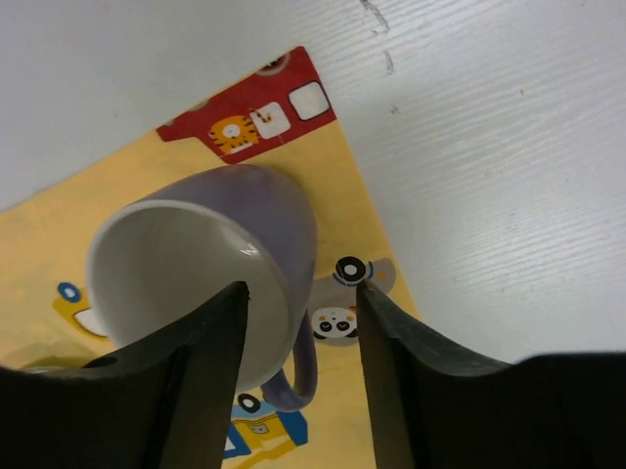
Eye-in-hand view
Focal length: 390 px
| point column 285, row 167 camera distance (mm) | 222 |
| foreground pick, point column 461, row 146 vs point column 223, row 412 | point column 223, row 412 |
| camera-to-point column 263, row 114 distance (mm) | 213 |
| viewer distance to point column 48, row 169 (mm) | 245 |
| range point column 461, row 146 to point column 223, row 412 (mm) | 172 |
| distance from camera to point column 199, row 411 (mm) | 86 |
